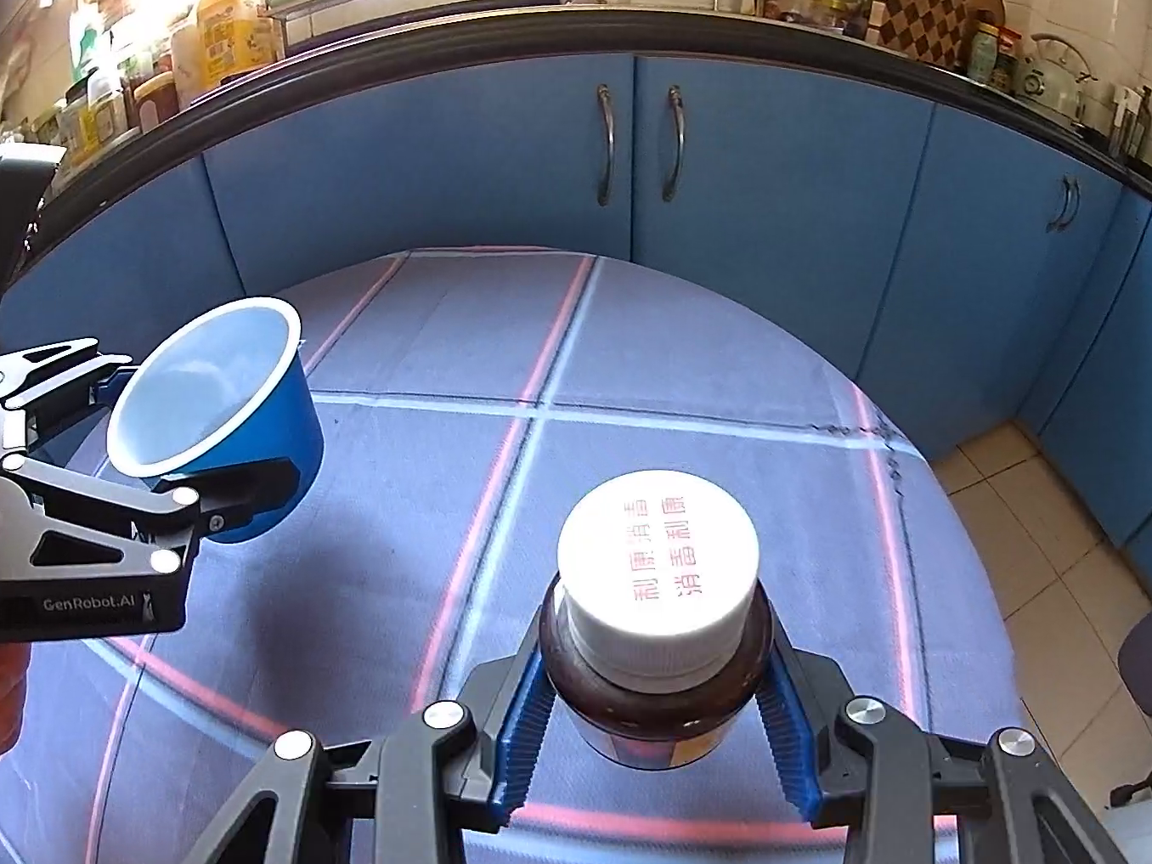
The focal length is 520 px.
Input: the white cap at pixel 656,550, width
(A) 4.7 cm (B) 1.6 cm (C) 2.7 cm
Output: (C) 2.7 cm
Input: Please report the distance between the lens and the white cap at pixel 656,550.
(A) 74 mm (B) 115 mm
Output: (A) 74 mm
